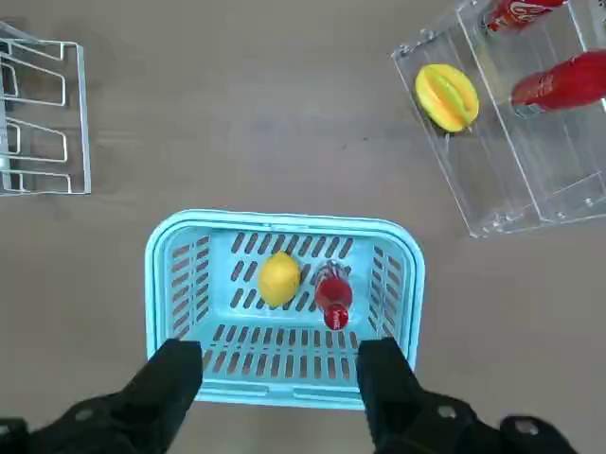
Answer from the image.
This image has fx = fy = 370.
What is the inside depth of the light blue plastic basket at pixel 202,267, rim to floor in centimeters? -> 17.9 cm.
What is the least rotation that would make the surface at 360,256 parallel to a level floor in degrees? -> 9 deg.
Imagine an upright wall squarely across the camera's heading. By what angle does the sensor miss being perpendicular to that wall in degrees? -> 9 deg.
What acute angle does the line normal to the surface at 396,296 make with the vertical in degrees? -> 84 deg.
